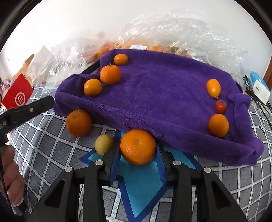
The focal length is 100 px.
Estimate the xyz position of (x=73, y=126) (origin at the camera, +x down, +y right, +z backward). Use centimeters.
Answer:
(1.3, -8.6, -12.0)

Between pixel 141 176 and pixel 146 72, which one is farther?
pixel 146 72

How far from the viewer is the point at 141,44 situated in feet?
0.865

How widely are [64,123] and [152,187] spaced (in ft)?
0.552

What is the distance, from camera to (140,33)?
260mm

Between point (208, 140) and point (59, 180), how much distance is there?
5.38 inches

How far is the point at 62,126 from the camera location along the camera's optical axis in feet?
0.488

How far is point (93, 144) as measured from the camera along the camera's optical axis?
0.130 meters

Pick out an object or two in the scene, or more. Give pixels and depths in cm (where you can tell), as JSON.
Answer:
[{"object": "white-blue box", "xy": [260, 88]}, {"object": "blue mat", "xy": [141, 184], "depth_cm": 10.0}, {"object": "red box", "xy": [18, 95]}, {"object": "small yellow fruit", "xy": [103, 143], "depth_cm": 11.0}, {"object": "large orange", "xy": [138, 146], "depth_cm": 9.9}, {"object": "purple towel", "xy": [161, 95], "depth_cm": 17.1}]

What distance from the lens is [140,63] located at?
0.796ft

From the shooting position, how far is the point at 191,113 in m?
0.147

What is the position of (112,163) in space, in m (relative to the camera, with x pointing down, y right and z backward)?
(0.038, -0.021, -0.078)

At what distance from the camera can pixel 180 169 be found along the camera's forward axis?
0.223 ft

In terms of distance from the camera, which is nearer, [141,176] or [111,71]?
[141,176]

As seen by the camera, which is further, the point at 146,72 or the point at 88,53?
the point at 88,53

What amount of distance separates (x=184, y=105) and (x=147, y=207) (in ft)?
0.497

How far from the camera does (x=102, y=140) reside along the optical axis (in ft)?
0.368

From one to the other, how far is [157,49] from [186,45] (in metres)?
0.094
